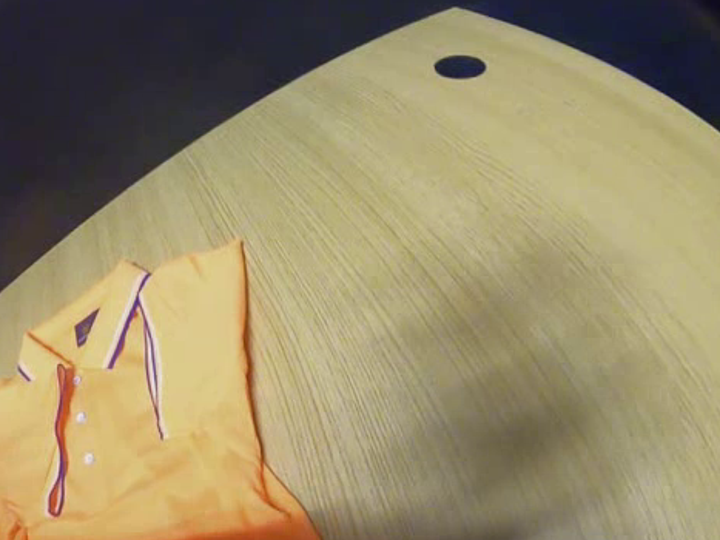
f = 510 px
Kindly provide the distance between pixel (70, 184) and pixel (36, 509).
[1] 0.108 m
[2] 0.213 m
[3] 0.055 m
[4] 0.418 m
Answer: 4
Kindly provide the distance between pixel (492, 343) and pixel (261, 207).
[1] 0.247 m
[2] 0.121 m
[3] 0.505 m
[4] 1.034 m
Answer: 1
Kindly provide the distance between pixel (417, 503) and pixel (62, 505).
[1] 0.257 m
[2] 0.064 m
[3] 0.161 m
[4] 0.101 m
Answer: 1
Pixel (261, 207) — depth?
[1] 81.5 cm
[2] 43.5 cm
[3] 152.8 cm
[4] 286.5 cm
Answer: 2
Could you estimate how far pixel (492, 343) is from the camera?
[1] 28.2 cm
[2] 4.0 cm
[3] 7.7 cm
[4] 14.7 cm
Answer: 1
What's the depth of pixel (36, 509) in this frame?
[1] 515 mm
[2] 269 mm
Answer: 2
